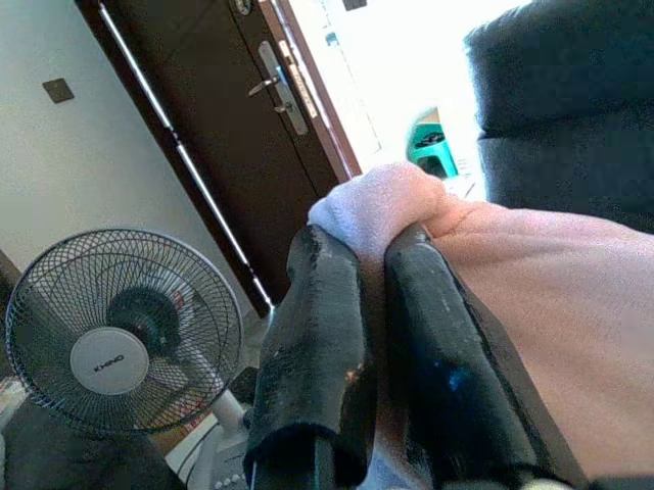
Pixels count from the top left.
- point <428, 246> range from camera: 7.8 cm.
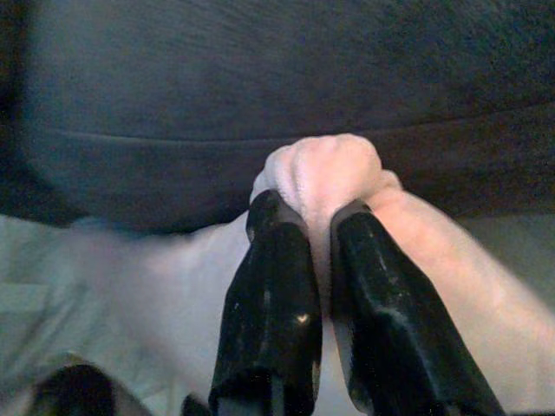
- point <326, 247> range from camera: 8.3 cm.
